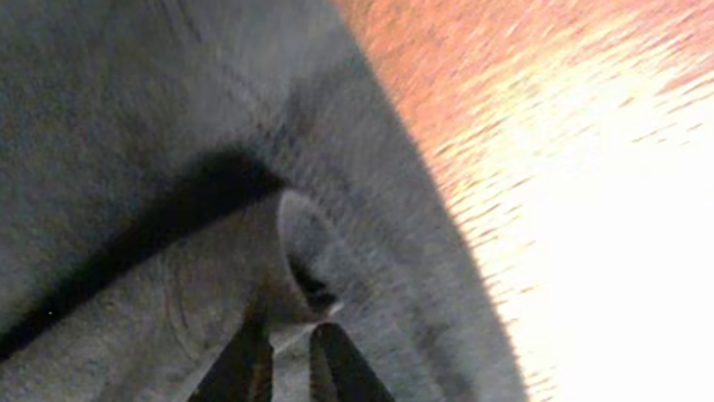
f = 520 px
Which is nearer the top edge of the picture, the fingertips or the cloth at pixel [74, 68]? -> the cloth at pixel [74, 68]
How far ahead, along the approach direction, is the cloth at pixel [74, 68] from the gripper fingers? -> 1.4 in
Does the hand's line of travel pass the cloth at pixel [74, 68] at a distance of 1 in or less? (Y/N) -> N
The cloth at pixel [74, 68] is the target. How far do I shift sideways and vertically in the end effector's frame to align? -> left by 1.8 in / up by 1.7 in
